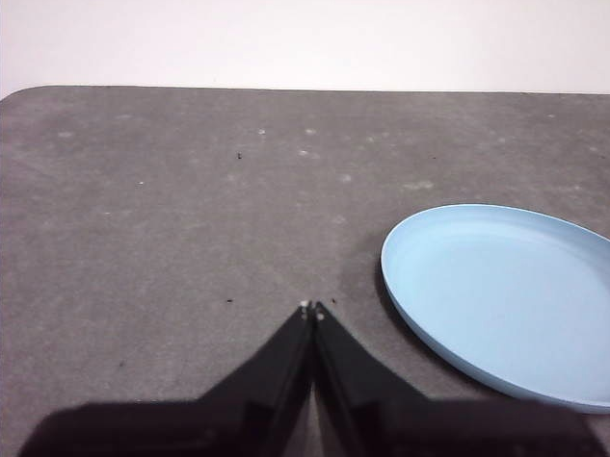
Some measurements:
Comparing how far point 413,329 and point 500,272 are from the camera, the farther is point 500,272.
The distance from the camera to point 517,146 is 57.8 centimetres.
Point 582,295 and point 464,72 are 56.6 centimetres apart.
